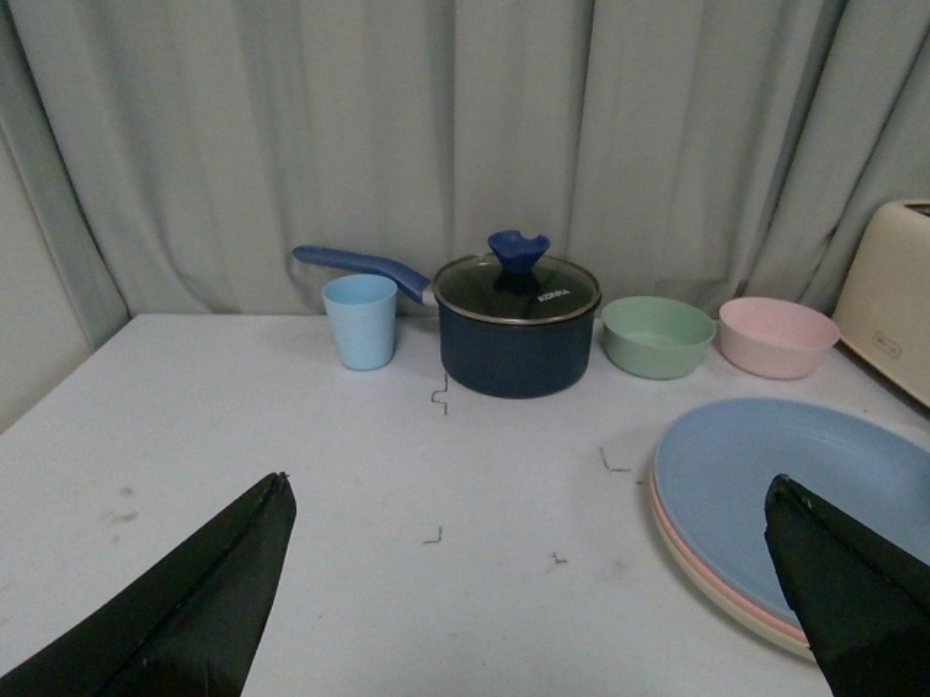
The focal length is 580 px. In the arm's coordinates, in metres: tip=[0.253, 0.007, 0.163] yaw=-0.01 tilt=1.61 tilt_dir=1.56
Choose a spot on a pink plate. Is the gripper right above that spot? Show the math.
Pink plate: pixel (702, 571)
Going straight down, the gripper lands: below the picture
Gap right in the picture ~ 0.145 m
Gap up in the picture ~ 0.177 m
Picture right, in the arm's axes = (cos(yaw), sin(yaw)) = (cos(-0.01), sin(-0.01)) = (1.000, -0.010)
Picture up, in the arm's axes = (-sin(yaw), cos(yaw)) = (0.010, 1.000)
Move = gap right * picture right + gap up * picture up = 0.145 * (1.000, -0.010) + 0.177 * (0.010, 1.000) = (0.147, 0.176) m
New position = tip + move = (0.253, 0.007) + (0.147, 0.176) = (0.400, 0.183) m
Distance to move = sqrt(0.147**2 + 0.176**2) = 0.229 m
Lined up (within 0.02 m)? 0.229 >= 0.02, so no
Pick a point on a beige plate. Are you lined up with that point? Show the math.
Beige plate: pixel (738, 612)
Going straight down, the gripper lands: below the picture
Gap right in the picture ~ 0.158 m
Gap up in the picture ~ 0.152 m
Picture right, in the arm's axes = (cos(yaw), sin(yaw)) = (cos(-0.01), sin(-0.01)) = (1.000, -0.010)
Picture up, in the arm's axes = (-sin(yaw), cos(yaw)) = (0.010, 1.000)
Move = gap right * picture right + gap up * picture up = 0.158 * (1.000, -0.010) + 0.152 * (0.010, 1.000) = (0.160, 0.150) m
New position = tip + move = (0.253, 0.007) + (0.160, 0.150) = (0.413, 0.157) m
Distance to move = sqrt(0.160**2 + 0.150**2) = 0.219 m
Lined up (within 0.02 m)? 0.219 >= 0.02, so no
